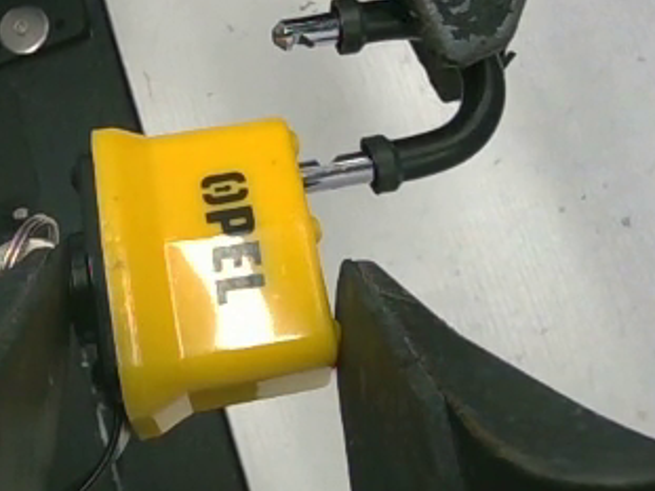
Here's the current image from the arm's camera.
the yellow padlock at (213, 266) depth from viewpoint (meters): 0.139
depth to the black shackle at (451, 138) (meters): 0.163
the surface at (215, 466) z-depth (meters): 0.475
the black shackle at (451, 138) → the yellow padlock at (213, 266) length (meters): 0.051
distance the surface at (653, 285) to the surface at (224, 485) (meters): 0.236
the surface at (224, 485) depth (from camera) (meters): 0.474
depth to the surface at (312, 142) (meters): 0.492
